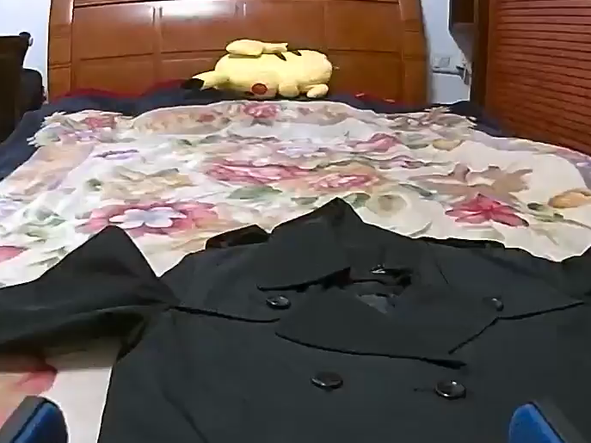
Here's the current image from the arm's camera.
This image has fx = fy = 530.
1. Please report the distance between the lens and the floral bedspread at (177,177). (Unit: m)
1.004 m.
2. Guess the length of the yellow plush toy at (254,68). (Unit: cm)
39.1 cm.
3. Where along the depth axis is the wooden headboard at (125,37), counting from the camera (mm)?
1803 mm.
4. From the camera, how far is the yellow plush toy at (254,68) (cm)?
169.6 cm.
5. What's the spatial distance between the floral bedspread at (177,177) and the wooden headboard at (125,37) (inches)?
43.6 in.
